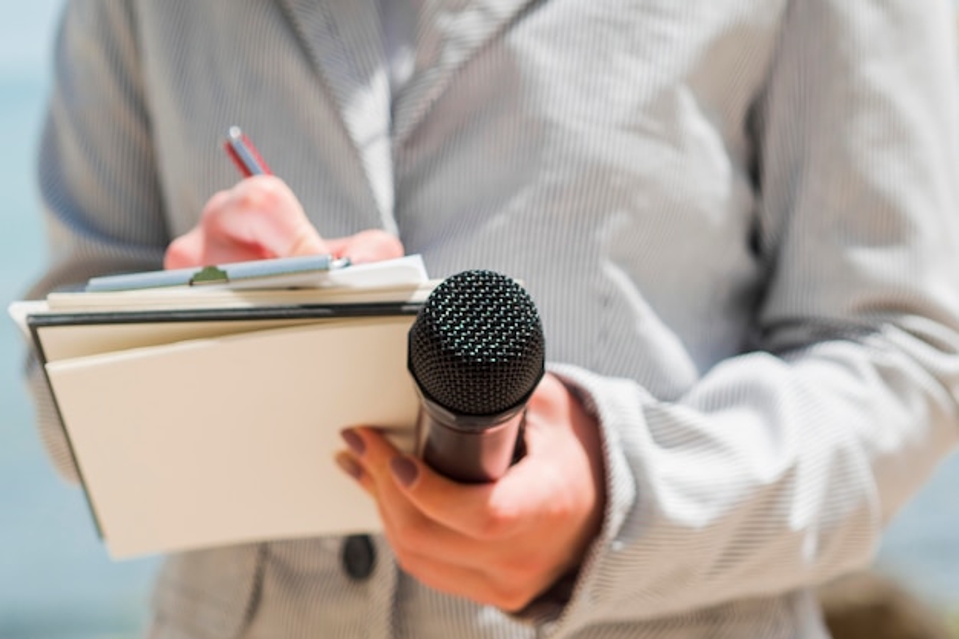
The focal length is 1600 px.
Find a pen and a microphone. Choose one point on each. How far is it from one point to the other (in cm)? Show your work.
Pen: pixel (259, 167), depth ≈ 73.5 cm
Microphone: pixel (475, 373), depth ≈ 55.7 cm
Offset across the image ≈ 13.4 cm
Depth offset = 73.5 - 55.7 = 17.8 cm
Straight-line distance = √(offset across the image² + depth offset²) = √(13.4² + 17.8²) = 22.3 cm
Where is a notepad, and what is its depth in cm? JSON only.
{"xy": [225, 406], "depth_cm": 72.0}
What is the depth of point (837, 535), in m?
0.837
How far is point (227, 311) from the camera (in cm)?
66.7
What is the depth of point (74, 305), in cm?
67.5
